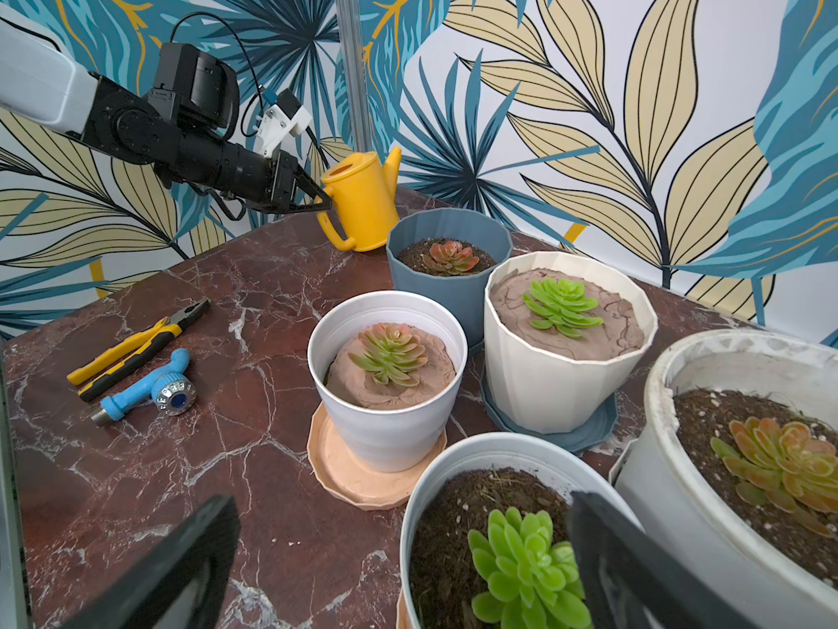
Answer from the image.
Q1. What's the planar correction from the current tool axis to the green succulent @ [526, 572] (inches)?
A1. right by 2.4 in; down by 3.8 in

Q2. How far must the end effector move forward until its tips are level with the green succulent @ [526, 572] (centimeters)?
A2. 3.9 cm

